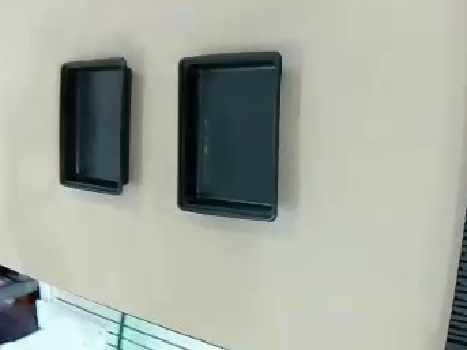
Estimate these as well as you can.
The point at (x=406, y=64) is 0 mm above the tabletop.
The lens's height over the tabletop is 506 mm.
